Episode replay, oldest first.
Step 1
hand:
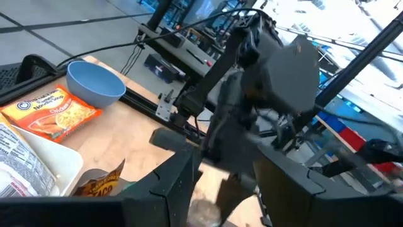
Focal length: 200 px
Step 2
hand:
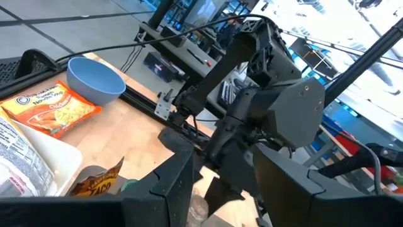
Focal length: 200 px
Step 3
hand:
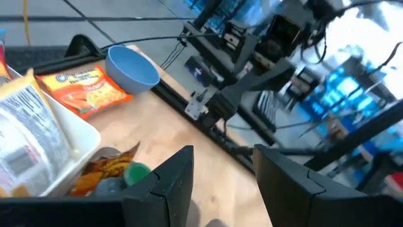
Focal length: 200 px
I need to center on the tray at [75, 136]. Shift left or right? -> Horizontally, the tray at [75, 136] is offset from the gripper to the left.
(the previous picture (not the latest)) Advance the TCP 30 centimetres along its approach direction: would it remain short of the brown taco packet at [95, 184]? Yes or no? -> no
